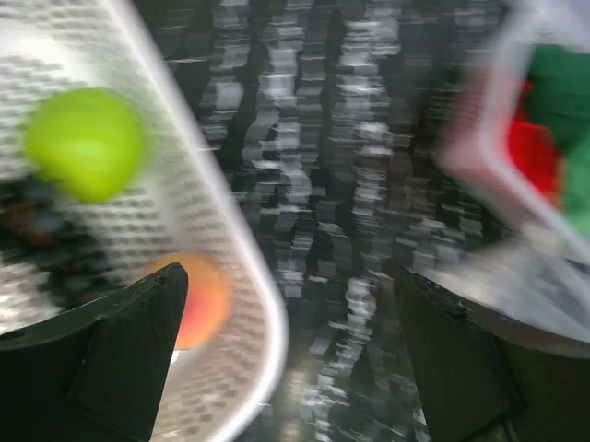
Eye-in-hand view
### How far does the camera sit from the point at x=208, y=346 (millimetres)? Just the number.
316

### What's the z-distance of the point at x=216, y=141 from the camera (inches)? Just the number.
13.4

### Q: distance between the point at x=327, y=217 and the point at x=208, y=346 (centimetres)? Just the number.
17.9

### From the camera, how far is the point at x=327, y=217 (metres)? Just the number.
0.395

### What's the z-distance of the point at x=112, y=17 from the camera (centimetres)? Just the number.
23.1

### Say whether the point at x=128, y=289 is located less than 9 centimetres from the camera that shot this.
no

